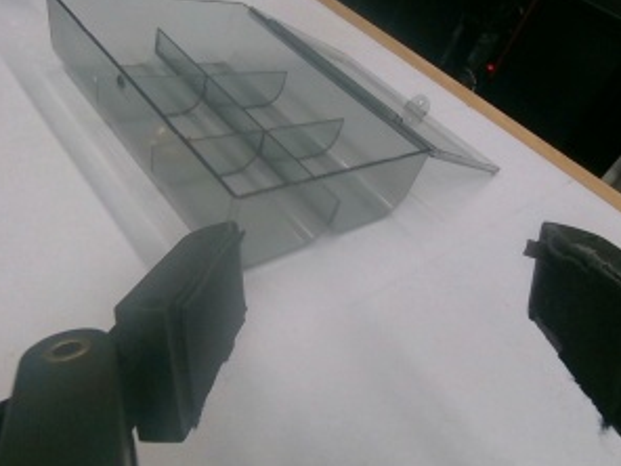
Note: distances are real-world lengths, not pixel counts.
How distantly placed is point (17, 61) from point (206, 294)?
0.27m

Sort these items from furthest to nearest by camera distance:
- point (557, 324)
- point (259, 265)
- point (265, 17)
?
point (265, 17) > point (259, 265) > point (557, 324)

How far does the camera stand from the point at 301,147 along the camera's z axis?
26.9 centimetres

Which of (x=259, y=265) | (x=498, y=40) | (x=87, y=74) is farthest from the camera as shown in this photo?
(x=498, y=40)

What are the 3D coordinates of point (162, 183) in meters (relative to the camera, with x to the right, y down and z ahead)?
(-0.066, -0.022, 0.214)

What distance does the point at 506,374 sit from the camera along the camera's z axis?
194 mm

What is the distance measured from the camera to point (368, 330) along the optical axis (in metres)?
0.19

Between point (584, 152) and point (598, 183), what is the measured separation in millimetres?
1232

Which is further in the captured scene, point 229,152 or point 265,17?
point 265,17

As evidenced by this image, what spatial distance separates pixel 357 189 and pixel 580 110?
155.2cm

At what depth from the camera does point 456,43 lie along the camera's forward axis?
1712 mm

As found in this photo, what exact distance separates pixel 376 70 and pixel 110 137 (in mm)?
269

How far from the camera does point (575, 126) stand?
1.45 meters

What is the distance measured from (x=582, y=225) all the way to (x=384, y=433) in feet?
0.81

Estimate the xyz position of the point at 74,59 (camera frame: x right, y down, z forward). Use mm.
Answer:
(-122, -90, 250)

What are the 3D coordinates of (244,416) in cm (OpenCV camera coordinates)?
(-2.2, 6.1, 15.2)

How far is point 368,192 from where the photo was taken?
0.729ft

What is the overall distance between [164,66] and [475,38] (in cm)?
178.8

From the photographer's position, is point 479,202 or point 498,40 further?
point 498,40

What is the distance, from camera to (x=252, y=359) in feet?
0.56

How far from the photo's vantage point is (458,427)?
0.553 feet

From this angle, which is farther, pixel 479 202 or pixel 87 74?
pixel 479 202

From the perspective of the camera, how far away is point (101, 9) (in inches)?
10.61
